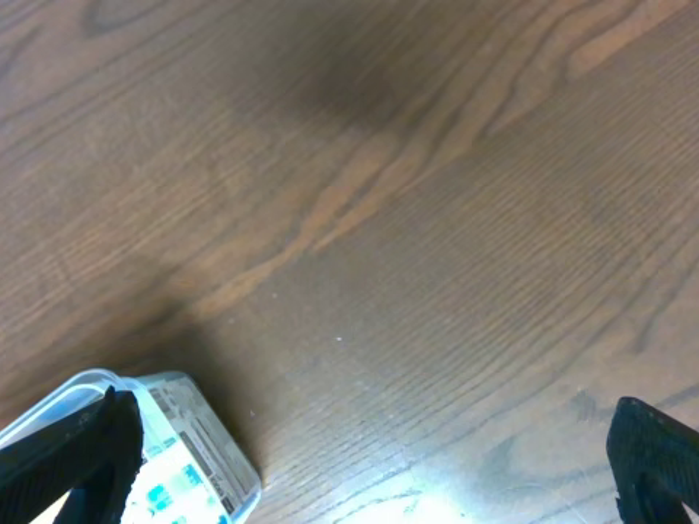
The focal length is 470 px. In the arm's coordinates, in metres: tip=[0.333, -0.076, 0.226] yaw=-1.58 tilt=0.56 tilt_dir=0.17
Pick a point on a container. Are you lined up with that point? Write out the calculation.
Container: pixel (195, 486)
Where the gripper would land: (413, 350)
Offset right in the picture ≈ -0.125 m
Offset up in the picture ≈ -0.077 m
Picture right, in the arm's axes = (cos(yaw), sin(yaw)) = (cos(-1.58), sin(-1.58)) = (-0.009, -1.000)
Picture up, in the arm's axes = (-sin(yaw), cos(yaw)) = (1.000, -0.009)
Move = offset right × picture right + offset up × picture up = -0.125 × (-0.009, -1.000) + (-0.077) × (1.000, -0.009) = (-0.076, 0.126) m
Target = tip + move = (0.333, -0.076) + (-0.076, 0.126) = (0.257, 0.050) m
Distance to move = √((-0.076)² + 0.126²) = 0.147 m
Lined up (within 0.02 m)? 0.147 ≥ 0.02, so no
